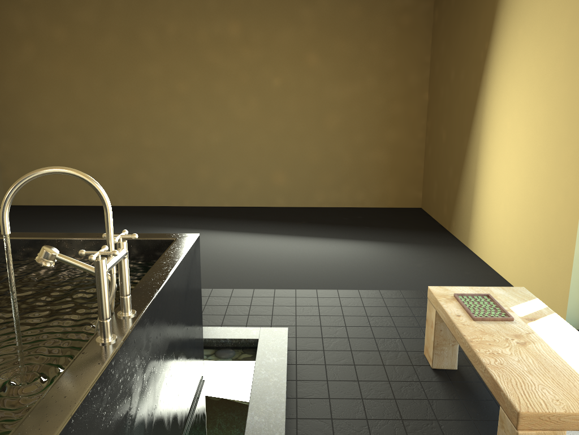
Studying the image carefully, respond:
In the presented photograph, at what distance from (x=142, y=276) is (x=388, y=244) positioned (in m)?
3.19

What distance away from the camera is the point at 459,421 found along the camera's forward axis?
2.20 m

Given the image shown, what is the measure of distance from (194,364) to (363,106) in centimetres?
470

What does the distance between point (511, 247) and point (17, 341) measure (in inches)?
138

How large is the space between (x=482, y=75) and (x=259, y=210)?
10.2 ft

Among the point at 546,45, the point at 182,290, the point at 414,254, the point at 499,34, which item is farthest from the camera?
the point at 414,254

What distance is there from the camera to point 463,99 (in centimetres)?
497

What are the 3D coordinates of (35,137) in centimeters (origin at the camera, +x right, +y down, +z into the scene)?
(-325, -93, 643)

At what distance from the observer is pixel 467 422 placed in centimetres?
220

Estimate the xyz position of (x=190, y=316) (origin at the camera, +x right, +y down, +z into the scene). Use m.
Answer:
(-0.43, 0.47, 2.20)

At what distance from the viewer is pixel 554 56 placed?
323 cm

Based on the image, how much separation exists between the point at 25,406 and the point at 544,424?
1.53 m

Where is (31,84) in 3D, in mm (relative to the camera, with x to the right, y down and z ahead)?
(-3240, -1569, 6293)

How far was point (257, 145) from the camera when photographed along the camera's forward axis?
643cm

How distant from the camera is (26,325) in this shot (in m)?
1.67

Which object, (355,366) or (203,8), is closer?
(355,366)

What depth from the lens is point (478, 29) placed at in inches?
180

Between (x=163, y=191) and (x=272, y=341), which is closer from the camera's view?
(x=272, y=341)

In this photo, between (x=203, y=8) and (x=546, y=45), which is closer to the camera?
(x=546, y=45)

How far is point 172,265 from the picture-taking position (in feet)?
6.33

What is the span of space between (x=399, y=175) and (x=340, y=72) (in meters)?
1.51

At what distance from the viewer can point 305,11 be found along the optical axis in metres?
6.08

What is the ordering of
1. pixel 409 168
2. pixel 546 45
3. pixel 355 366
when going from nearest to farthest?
pixel 355 366, pixel 546 45, pixel 409 168
